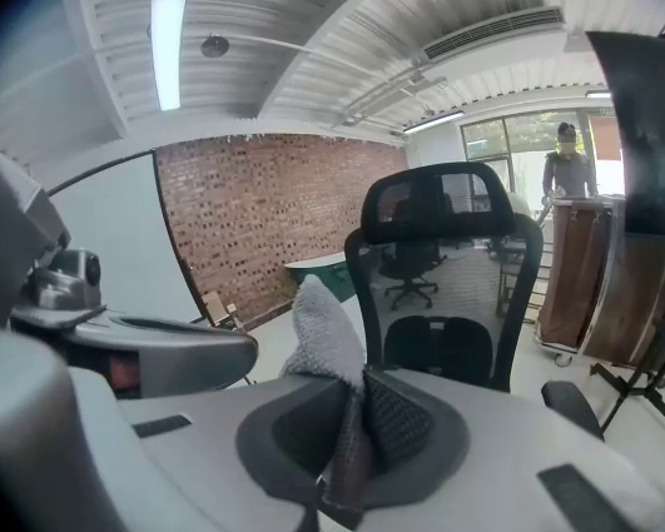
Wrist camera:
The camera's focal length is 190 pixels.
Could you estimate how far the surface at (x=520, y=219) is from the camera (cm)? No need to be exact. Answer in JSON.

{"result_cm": 27}

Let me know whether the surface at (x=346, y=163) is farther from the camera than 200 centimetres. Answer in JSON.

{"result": true}

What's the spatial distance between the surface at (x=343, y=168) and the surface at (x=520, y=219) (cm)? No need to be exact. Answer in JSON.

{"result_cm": 298}

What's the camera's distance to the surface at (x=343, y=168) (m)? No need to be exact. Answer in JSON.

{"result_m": 2.85}

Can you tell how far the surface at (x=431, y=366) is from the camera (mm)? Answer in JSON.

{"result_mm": 457}

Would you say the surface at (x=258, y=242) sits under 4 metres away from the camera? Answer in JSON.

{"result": true}

